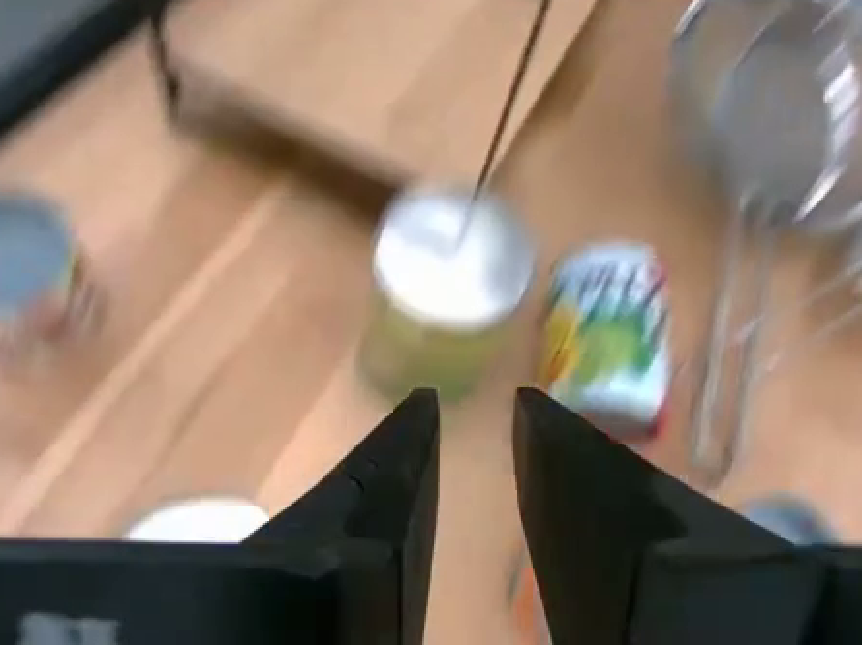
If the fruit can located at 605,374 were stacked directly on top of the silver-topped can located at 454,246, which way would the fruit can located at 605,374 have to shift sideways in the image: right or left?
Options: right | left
left
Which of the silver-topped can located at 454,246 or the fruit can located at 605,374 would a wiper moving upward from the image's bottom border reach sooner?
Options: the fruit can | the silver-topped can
the fruit can
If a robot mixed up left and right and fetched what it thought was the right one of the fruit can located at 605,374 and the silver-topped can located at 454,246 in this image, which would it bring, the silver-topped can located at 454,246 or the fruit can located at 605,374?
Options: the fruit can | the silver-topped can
the silver-topped can
